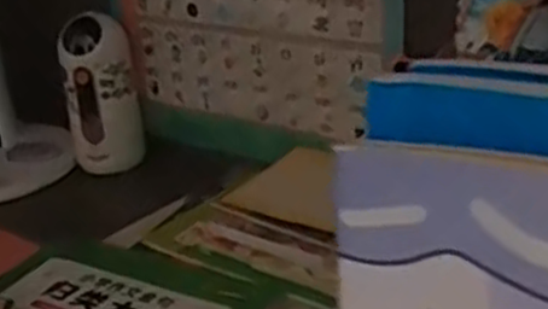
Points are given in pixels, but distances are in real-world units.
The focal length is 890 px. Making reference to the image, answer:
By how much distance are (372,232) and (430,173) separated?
1.6 centimetres

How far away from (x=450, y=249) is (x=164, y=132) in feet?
2.917

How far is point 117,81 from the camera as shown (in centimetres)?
99.7

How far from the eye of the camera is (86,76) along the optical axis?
99.9 cm

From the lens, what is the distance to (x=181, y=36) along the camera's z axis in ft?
3.228

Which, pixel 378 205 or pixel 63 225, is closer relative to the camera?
pixel 378 205

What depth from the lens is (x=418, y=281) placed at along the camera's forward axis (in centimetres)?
17.0

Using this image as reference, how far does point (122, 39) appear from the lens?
101.6 centimetres

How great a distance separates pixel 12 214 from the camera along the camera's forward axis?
3.195 feet

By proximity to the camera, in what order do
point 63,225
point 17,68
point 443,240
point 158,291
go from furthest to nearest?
1. point 17,68
2. point 63,225
3. point 158,291
4. point 443,240

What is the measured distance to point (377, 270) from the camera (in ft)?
0.569

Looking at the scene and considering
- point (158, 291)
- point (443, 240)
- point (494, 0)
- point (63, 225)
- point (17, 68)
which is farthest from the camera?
point (17, 68)

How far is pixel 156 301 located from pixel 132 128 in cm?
33.4

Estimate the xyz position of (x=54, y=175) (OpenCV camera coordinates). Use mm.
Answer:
(-261, 25, 1037)

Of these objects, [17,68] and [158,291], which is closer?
[158,291]

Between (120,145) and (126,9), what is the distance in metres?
0.158

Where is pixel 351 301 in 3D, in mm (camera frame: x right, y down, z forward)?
(15, 29, 180)

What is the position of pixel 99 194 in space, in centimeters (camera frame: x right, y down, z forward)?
(-20.1, 4.6, 101.0)

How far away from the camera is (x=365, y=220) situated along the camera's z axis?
171 millimetres

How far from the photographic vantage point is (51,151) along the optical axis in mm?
1054

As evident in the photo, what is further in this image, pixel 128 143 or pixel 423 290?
pixel 128 143

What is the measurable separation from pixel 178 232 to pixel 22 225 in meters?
0.218

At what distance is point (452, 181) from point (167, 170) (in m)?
0.872
